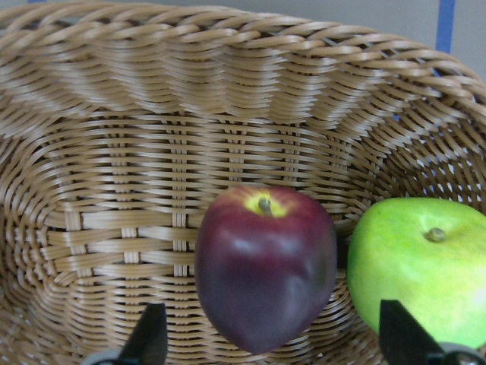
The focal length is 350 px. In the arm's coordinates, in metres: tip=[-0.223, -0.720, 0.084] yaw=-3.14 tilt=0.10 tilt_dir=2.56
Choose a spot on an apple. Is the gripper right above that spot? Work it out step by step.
Apple: at (266, 265)
Where the gripper would land: (268, 302)
Error right in the picture ≈ -0.001 m
Error up in the picture ≈ 0.018 m
Picture right, in the arm's axes = (cos(yaw), sin(yaw)) = (cos(-3.14), sin(-3.14)) = (-1.000, -0.002)
Picture up, in the arm's axes = (-sin(yaw), cos(yaw)) = (0.002, -1.000)
Move = error right × picture right + error up × picture up = -0.001 × (-1.000, -0.002) + 0.018 × (0.002, -1.000) = (0.001, -0.018) m
New position = tip + move = (-0.223, -0.720) + (0.001, -0.018) = (-0.222, -0.738) m
Length of the move = √(0.001² + (-0.018)²) = 0.018 m
Lined up (within 0.02 m)? 0.018 < 0.02, so yes
